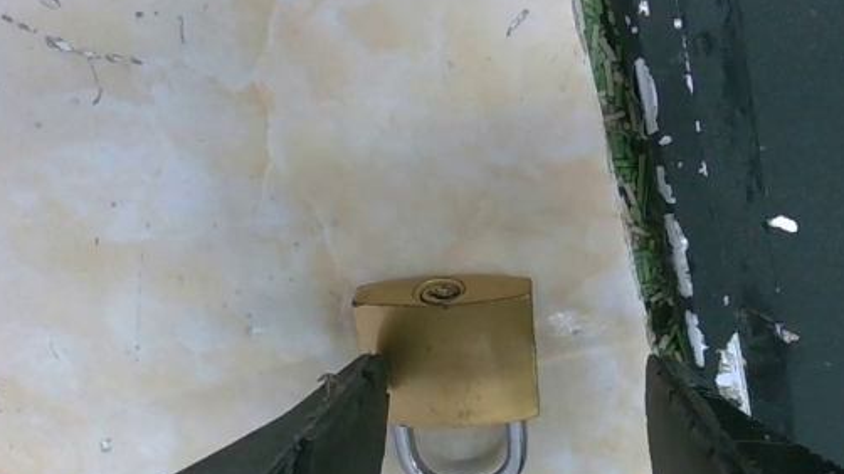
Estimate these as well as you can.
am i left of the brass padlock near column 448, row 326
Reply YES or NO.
NO.
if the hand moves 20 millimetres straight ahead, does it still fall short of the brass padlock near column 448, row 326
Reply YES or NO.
NO.
